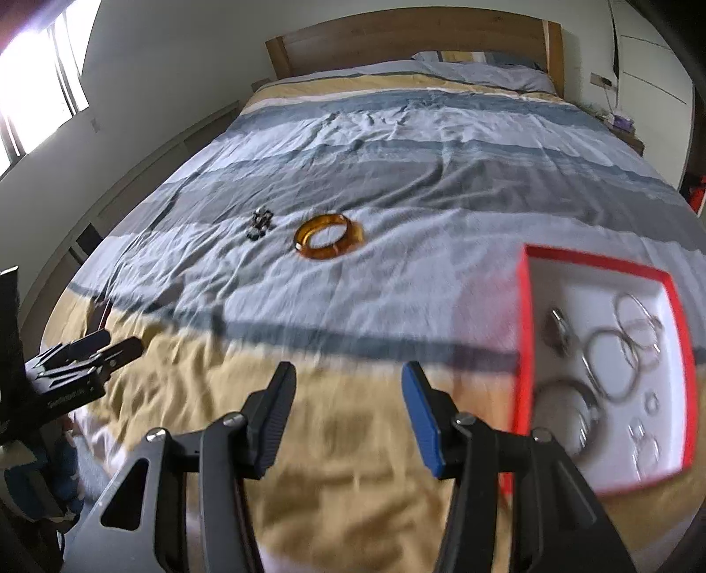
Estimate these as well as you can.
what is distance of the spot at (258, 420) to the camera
It's 7.4 centimetres away.
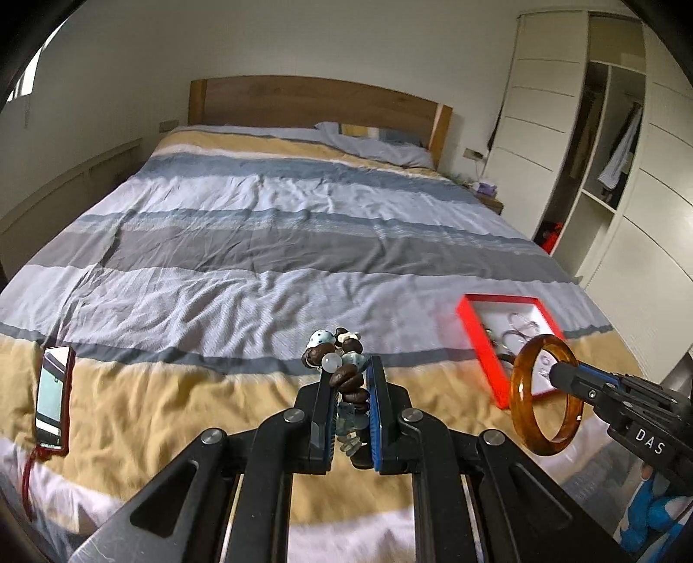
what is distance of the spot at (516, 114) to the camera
It's 141.5 centimetres away.
